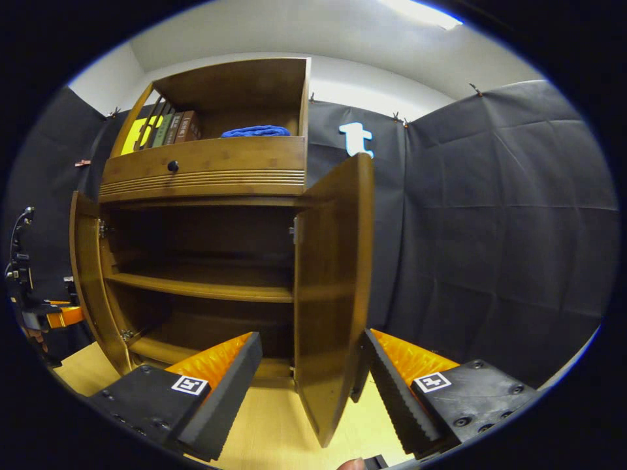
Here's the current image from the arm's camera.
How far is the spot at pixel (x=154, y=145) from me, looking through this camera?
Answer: From the viewpoint of this photo, the spot at pixel (x=154, y=145) is 19.5 inches away.
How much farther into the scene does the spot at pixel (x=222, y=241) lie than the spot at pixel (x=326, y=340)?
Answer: From the viewpoint, the spot at pixel (x=222, y=241) is farther than the spot at pixel (x=326, y=340) by approximately 20.4 inches.
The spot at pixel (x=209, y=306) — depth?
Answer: The spot at pixel (x=209, y=306) lies at roughly 28.6 inches from the camera.
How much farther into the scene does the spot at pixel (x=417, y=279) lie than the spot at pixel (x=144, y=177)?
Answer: Depth-wise, the spot at pixel (x=417, y=279) exceeds the spot at pixel (x=144, y=177) by 23.3 inches.
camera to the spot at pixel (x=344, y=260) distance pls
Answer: The depth at the spot at pixel (x=344, y=260) is 6.0 inches.
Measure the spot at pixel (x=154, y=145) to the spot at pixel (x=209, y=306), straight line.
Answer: The 3D distance between the spot at pixel (x=154, y=145) and the spot at pixel (x=209, y=306) comes to 28.4 inches.
